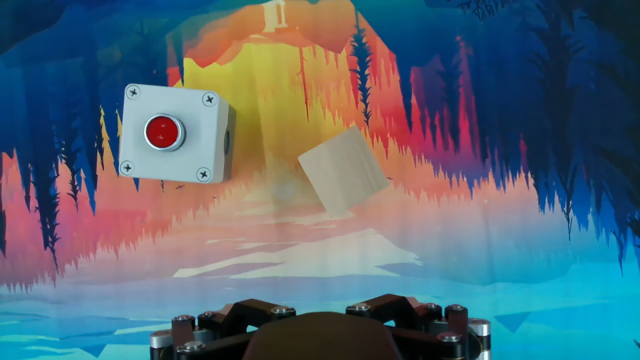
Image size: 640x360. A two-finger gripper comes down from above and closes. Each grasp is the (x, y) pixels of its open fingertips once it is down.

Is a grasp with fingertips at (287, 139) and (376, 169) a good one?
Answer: No

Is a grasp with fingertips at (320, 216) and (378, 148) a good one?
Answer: Yes

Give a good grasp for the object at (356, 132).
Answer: [[303, 193], [379, 150]]

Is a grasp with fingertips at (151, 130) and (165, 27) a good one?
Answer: No

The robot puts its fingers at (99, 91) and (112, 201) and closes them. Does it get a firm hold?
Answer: No

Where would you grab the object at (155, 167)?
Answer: [[171, 188], [181, 82]]

